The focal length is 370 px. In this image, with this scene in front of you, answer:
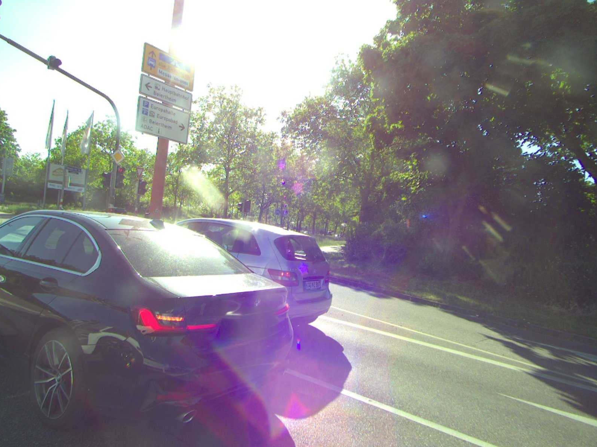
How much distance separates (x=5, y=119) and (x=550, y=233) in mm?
68814

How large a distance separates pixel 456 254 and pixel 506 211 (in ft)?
11.3

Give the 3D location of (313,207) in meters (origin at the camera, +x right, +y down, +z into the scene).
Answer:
(1.16, -1.23, 29.84)

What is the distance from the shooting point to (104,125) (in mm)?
38469

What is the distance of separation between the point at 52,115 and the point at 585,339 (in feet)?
129

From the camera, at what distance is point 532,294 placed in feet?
38.1

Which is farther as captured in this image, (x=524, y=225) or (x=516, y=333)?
(x=524, y=225)

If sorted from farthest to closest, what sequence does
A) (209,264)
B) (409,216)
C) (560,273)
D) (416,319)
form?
(409,216), (560,273), (416,319), (209,264)

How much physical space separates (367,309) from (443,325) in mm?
1673

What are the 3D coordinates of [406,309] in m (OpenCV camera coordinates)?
(2.79, 2.15, 9.56)

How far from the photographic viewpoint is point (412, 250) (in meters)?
16.4

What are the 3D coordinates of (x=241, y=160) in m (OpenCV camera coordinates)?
(-5.49, -5.86, 35.56)

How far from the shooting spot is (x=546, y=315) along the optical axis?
34.2ft

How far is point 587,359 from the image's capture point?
22.4 ft

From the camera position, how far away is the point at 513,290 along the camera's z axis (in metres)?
12.0

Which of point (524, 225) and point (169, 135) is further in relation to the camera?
point (524, 225)

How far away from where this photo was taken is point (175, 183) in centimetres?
5872

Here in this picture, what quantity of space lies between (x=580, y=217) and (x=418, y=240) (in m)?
5.66

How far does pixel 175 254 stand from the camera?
9.54ft

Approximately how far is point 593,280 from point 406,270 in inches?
230

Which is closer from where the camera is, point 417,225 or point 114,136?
point 417,225

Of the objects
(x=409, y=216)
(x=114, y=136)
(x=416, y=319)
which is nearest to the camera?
(x=416, y=319)

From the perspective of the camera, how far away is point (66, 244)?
8.79 ft
